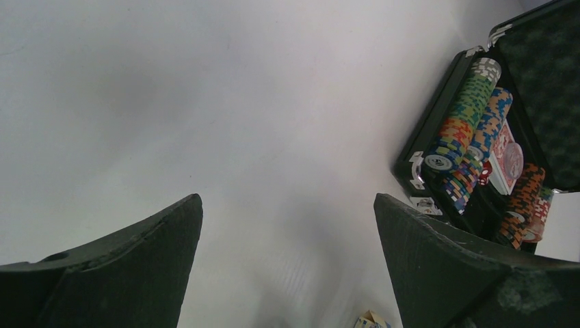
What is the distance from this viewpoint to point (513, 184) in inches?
15.89

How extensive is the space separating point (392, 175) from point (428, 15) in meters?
0.204

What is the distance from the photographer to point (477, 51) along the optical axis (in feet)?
1.124

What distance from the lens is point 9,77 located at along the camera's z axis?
0.146 meters

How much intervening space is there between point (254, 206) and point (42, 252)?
0.124 meters

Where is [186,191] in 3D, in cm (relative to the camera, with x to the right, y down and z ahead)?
(-6.9, 1.7, 19.3)

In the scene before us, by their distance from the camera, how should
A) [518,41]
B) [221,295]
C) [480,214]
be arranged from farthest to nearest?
[480,214] > [518,41] > [221,295]

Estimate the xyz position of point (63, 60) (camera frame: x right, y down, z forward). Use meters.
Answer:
(-0.124, -0.057, 0.158)

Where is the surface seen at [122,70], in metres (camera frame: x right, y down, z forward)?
(-0.101, -0.056, 0.174)

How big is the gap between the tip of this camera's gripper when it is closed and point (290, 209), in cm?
8.9

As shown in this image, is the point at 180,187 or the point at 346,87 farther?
the point at 346,87

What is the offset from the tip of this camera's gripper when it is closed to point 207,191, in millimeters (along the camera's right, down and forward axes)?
(-56, 0, 51)

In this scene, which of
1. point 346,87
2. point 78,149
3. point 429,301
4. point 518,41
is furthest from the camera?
point 518,41

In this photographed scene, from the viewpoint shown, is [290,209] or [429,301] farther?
[290,209]

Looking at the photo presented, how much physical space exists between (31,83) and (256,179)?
0.140m

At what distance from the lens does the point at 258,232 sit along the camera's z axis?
0.726 feet

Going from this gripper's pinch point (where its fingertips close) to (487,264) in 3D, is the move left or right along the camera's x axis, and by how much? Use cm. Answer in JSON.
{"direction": "right", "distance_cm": 4.5}

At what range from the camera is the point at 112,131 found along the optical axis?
170mm

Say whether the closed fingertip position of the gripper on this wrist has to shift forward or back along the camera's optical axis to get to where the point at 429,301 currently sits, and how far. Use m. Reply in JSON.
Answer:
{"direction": "back", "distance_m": 0.057}

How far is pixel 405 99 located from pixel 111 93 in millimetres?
277

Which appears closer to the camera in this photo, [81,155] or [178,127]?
[81,155]

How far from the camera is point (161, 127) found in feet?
0.607

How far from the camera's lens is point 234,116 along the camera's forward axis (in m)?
0.212

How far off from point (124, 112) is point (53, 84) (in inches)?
1.39

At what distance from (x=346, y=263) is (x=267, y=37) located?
0.206m

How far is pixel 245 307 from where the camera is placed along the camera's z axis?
215 mm

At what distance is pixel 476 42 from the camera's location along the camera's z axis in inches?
16.30
